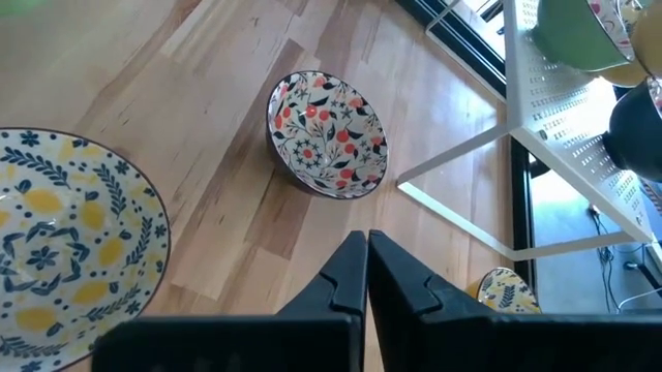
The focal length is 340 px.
Operator: Give me the depth of the red-flowered bowl seen at <330, 131>. Round it.
Robot: 34 centimeters
Operator: In this image, is pixel <479, 100> over 130 centimeters away from the camera?
Robot: Nope
Operator: What's the range from the camera to pixel <122, 199>? Round it.
Robot: 20 centimeters
